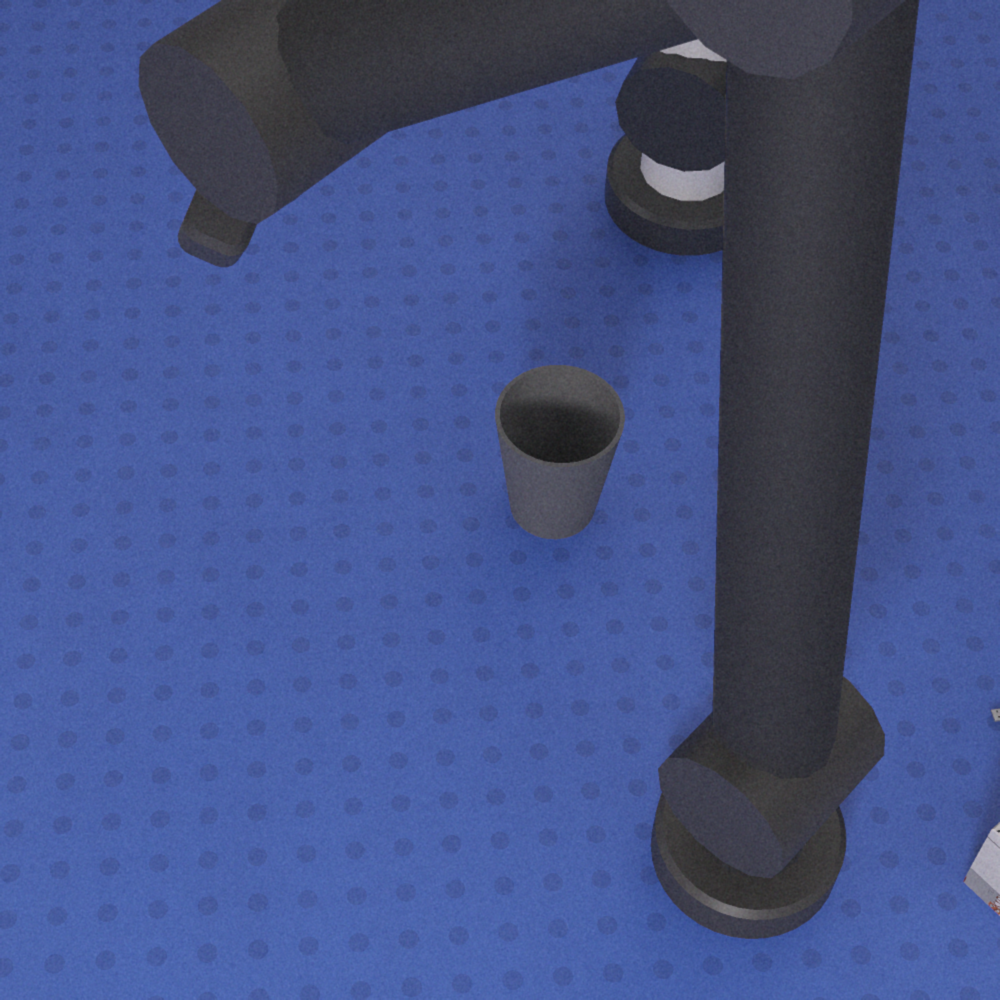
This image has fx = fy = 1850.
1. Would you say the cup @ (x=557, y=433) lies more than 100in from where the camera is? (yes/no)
no
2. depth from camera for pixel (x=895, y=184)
26.1in
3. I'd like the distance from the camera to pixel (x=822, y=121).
24.3in
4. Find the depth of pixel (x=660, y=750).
43.3in
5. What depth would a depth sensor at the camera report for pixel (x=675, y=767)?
37.5in
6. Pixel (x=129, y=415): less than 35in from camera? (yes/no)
no
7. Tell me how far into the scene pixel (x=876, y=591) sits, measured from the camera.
46.1in
